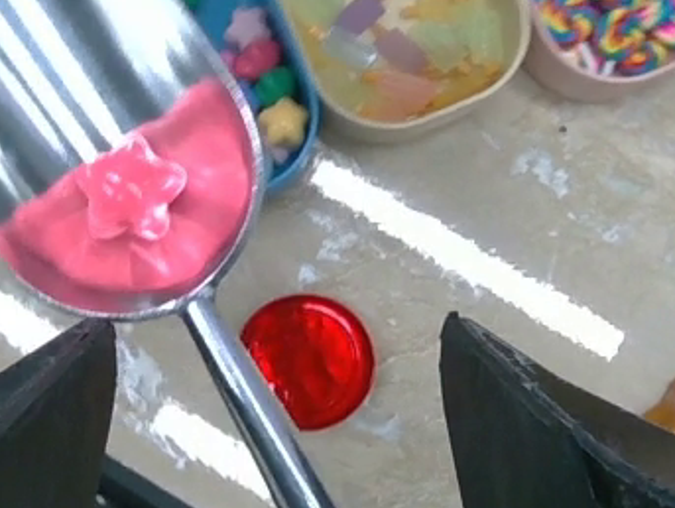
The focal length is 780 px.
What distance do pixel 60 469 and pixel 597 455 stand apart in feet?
0.249

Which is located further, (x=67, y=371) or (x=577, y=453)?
(x=67, y=371)

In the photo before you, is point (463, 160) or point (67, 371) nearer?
point (67, 371)

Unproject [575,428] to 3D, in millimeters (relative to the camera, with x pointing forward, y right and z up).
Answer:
(102, 30, -22)

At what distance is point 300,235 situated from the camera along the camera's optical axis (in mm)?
378

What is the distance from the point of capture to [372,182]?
382mm

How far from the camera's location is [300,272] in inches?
14.83

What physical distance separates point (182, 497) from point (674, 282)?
10.14 inches

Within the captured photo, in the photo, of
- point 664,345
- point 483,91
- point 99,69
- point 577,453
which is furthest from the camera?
point 664,345

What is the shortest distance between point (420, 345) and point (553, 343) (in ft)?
0.210

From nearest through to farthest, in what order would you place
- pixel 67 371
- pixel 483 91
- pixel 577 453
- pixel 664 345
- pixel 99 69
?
pixel 577 453, pixel 67 371, pixel 99 69, pixel 483 91, pixel 664 345

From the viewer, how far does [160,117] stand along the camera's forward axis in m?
0.154

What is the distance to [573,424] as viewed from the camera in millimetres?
103

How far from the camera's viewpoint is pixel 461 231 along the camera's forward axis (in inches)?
15.03

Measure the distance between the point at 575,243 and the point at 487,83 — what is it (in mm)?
89

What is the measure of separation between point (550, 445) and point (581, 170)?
308mm

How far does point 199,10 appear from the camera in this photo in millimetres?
379

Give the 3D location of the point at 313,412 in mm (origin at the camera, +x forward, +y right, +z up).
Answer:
(362, -11, -74)

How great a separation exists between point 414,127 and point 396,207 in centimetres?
4.7

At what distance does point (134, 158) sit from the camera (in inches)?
6.22

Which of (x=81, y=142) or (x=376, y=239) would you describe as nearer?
(x=81, y=142)

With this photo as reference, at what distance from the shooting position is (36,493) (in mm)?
104

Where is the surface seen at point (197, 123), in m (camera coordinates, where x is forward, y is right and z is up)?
(0.154, -0.028, 0.026)
